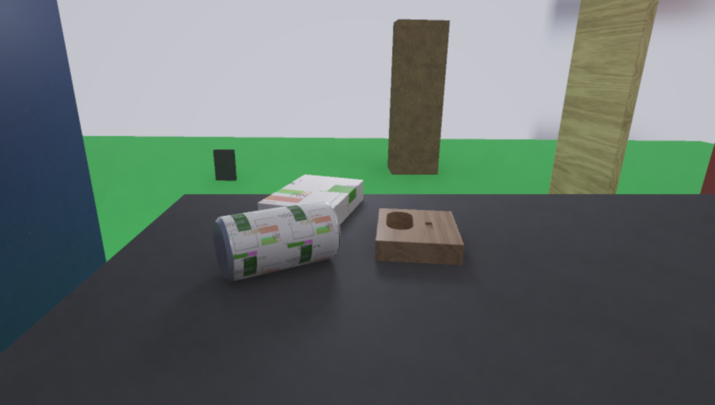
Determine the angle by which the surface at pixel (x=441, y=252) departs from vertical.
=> 0°
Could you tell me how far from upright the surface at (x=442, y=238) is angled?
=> 90°
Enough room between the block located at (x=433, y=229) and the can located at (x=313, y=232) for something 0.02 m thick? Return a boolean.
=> true
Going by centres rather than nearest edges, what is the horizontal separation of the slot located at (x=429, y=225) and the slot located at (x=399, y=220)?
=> 0.04 m
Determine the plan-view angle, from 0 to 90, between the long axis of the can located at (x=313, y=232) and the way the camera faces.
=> 59°
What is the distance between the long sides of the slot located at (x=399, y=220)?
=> 0.03 m
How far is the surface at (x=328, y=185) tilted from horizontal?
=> 0°
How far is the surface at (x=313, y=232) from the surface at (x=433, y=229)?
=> 0.15 m
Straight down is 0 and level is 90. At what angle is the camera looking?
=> 72°
